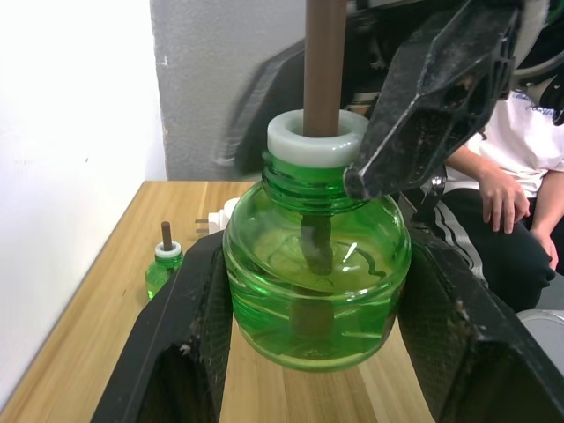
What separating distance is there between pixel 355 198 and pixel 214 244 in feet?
0.12

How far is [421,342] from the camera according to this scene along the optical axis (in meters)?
0.07

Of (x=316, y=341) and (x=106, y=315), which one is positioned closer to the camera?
(x=316, y=341)

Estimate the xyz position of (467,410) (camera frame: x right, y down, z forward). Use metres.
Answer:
(0.034, 0.036, 0.063)

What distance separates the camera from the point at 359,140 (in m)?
0.06

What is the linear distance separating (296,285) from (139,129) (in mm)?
504

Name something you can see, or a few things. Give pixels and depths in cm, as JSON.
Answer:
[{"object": "seated person", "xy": [511, 195], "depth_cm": 83.2}]

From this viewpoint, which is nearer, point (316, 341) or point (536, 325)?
point (316, 341)

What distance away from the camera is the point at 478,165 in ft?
2.85

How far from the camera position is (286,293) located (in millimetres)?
71

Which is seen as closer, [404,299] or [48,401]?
[404,299]

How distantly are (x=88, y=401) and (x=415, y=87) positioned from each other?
260mm

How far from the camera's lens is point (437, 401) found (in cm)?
6.6

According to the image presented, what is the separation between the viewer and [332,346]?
76 millimetres

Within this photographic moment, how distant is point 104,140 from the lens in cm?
37.4

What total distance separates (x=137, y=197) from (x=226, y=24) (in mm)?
316

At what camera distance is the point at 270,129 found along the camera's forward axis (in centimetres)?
6.7

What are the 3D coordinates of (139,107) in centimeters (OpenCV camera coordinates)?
(-21.1, -15.3, 50.9)
